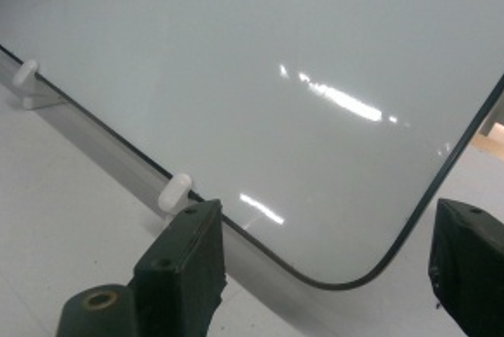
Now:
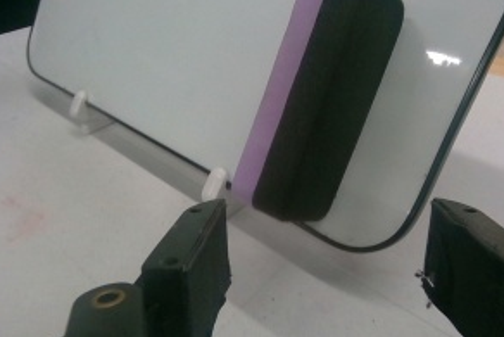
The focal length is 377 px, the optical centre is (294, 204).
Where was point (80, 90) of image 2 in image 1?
[31, 59]
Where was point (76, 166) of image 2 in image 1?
[9, 142]
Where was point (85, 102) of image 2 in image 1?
[35, 74]
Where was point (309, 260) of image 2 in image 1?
[266, 289]
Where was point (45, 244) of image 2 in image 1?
out of view
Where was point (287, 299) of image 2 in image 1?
[238, 330]
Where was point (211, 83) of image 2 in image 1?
[191, 83]
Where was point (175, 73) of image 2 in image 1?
[151, 64]
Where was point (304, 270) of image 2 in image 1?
[259, 299]
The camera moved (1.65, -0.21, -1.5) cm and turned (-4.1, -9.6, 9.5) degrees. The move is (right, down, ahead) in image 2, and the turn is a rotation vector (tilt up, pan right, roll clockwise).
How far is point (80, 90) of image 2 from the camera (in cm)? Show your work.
Match in image 1: (31, 59)
Lens distortion: small
With the camera's turn undone = (31, 59) rotated by (4.1, 9.6, -9.5) degrees = (90, 81)
Disparity in x = 90 − 80 = 10 px
Pixels from centre = 90 − 294 = -204 px
Depth = (focal length × move right − pixels from centre × move ahead) / disparity = (377 × 1.65 − (-204) × (-1.5)) / 10 = (622.05 − 306) / 10 = 316.05 / 10 = 31.6 cm
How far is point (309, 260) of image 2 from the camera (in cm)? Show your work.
Match in image 1: (266, 289)
Lens distortion: small
With the camera's turn undone = (266, 289) rotated by (4.1, 9.6, -9.5) degrees = (341, 260)
Disparity in x = 341 − 309 = 32 px
Pixels from centre = 341 − 294 = 47 px
Depth = (focal length × move right − pixels from centre × move ahead) / disparity = (377 × 1.65 − 47 × (-1.5)) / 32 = (622.05 − (-70.5)) / 32 = 692.55 / 32 = 21.6 cm
